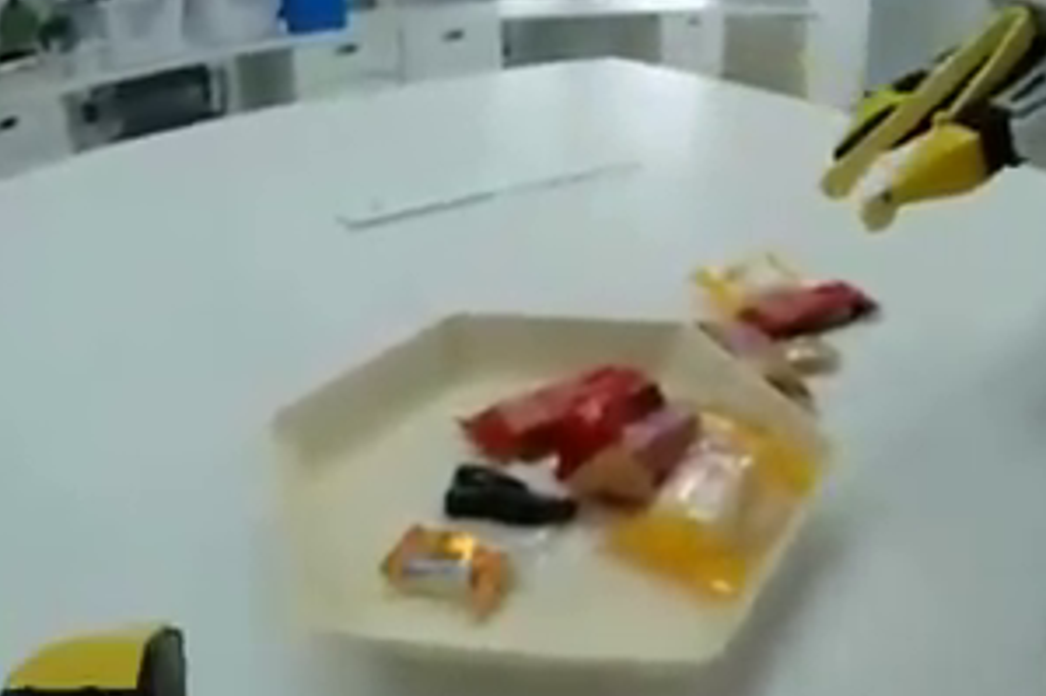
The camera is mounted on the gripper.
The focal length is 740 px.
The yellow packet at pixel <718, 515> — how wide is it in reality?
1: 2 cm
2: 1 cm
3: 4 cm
3

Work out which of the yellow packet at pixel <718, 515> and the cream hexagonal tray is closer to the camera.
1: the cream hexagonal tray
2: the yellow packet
2

